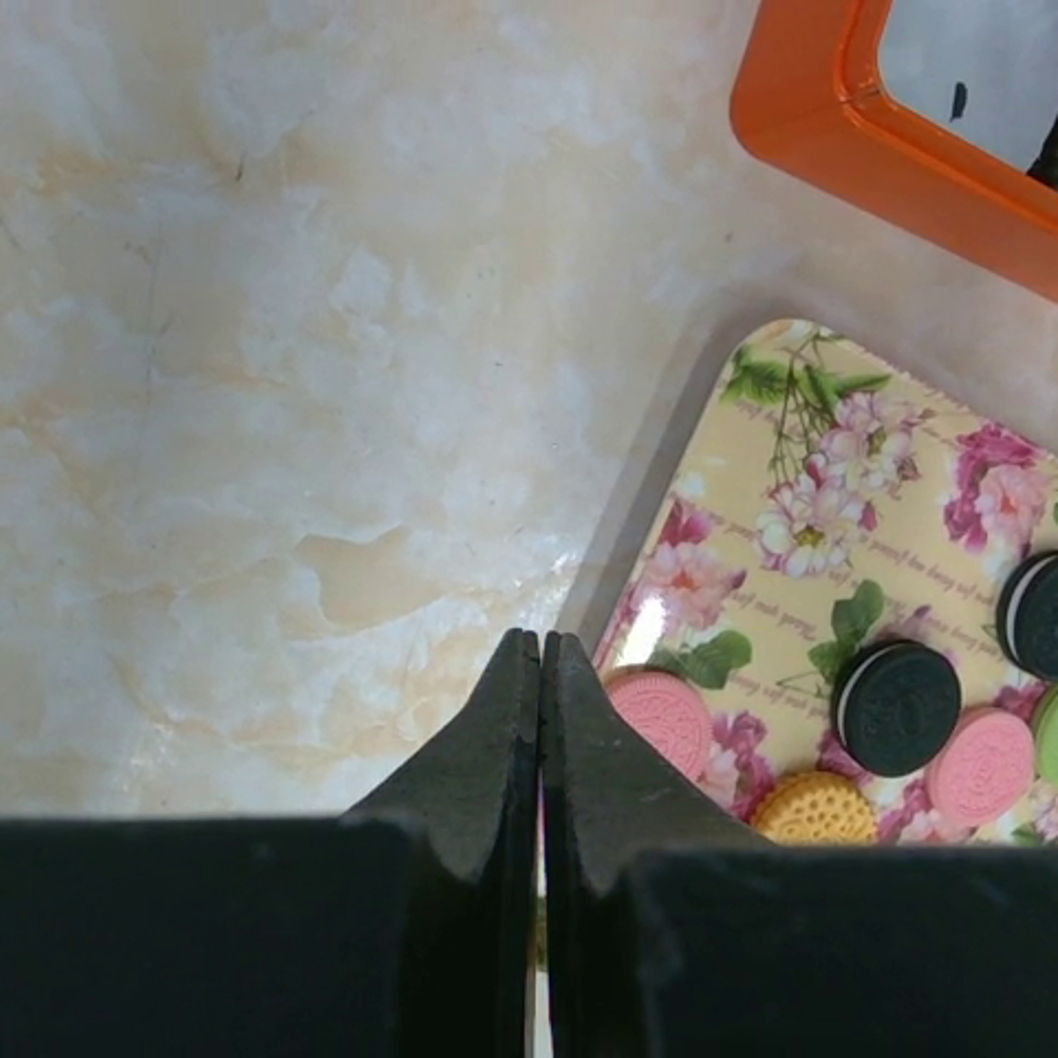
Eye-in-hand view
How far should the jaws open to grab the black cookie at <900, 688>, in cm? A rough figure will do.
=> about 5 centimeters
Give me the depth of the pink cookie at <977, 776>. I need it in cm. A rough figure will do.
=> about 34 centimeters
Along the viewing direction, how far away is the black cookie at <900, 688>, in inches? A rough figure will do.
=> about 12 inches
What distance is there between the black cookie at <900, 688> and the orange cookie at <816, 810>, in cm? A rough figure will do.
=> about 5 centimeters
